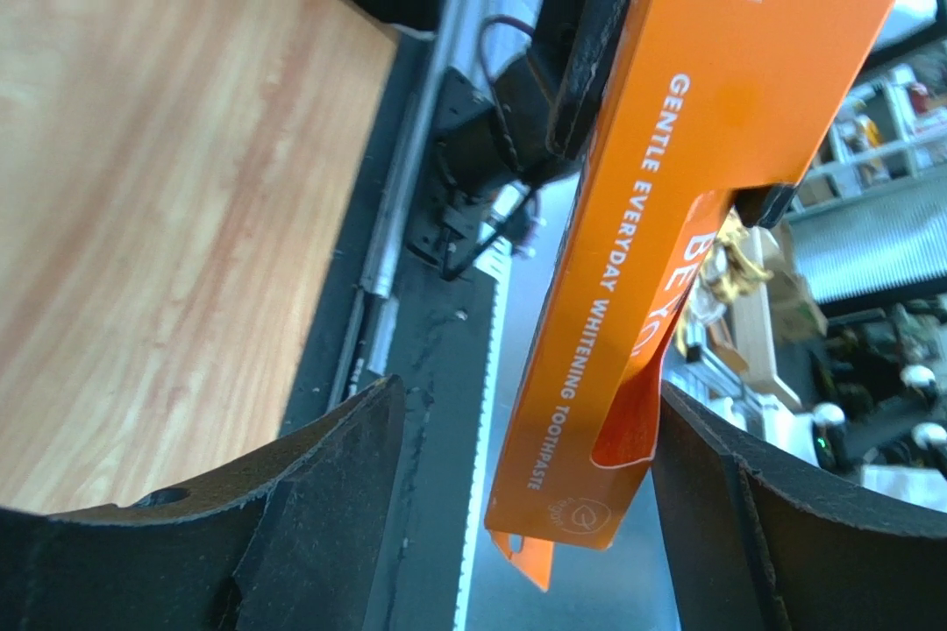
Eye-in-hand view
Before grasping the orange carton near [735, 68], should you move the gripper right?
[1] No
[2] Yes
2
